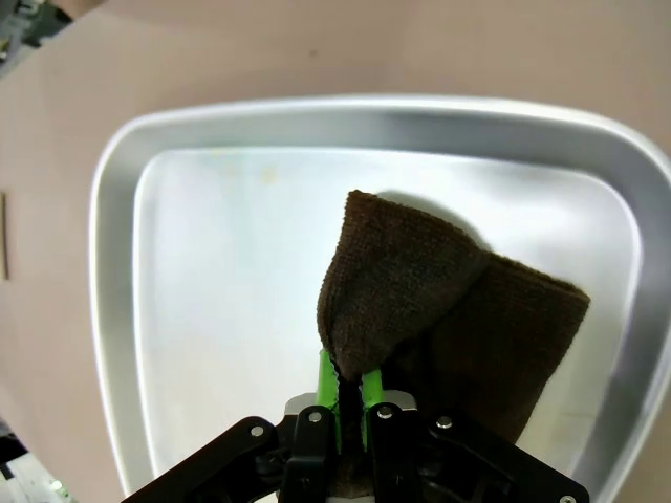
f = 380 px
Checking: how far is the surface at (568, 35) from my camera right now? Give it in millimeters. 114 mm
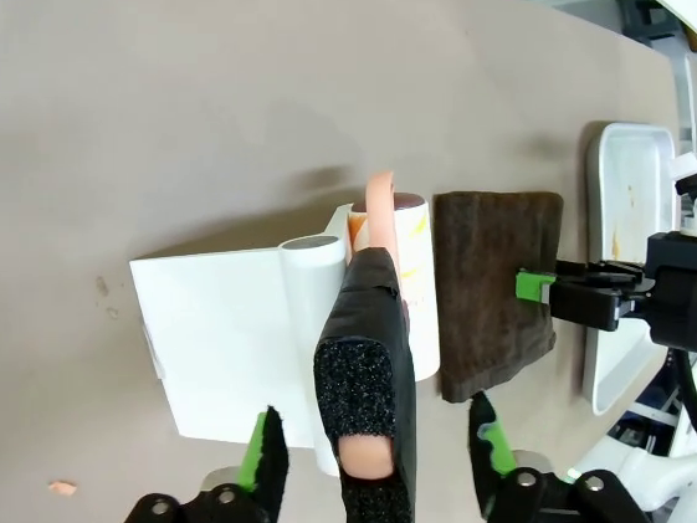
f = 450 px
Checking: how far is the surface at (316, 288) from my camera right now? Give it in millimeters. 169 mm
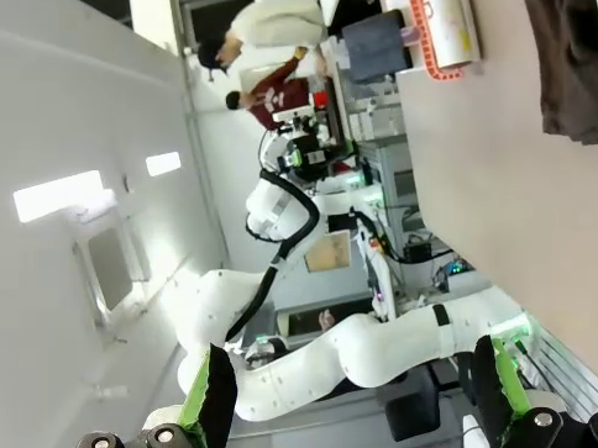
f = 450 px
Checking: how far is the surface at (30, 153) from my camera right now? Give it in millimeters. 2251 mm
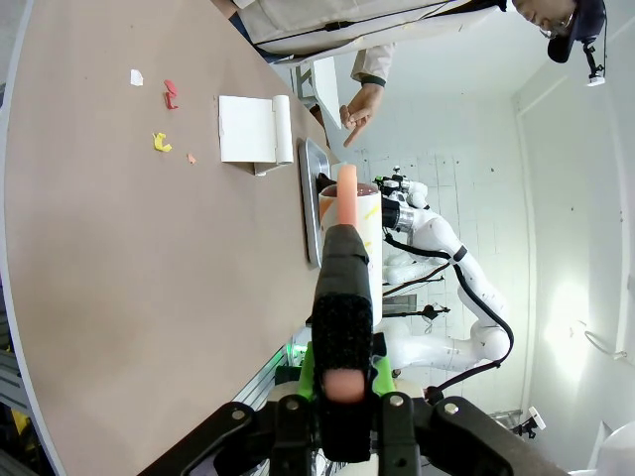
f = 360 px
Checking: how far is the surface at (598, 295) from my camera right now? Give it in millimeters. 2246 mm
